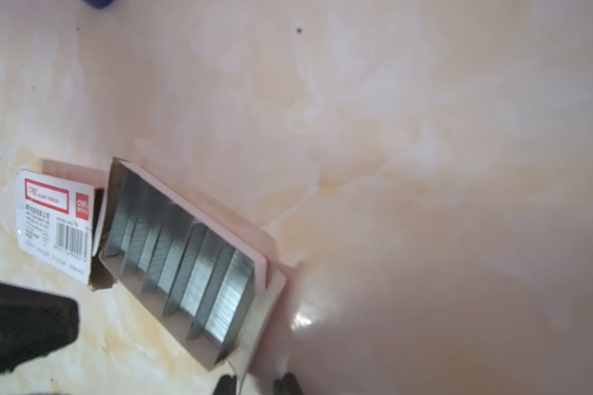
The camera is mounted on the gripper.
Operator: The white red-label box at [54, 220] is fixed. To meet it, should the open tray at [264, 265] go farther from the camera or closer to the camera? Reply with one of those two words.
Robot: Farther
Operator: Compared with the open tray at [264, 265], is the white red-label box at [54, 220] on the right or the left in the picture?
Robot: Left
